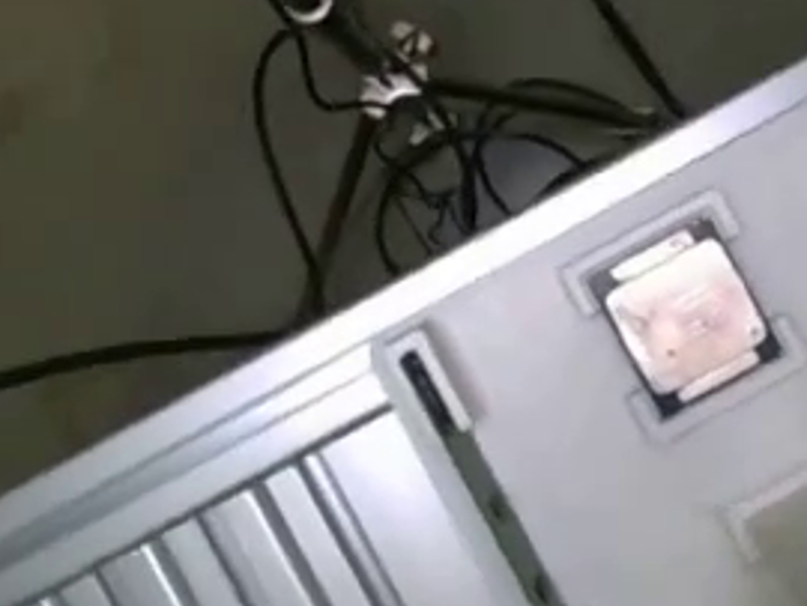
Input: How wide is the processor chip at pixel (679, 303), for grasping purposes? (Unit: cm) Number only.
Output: 4.4
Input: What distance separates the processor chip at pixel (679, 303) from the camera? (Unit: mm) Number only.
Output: 378
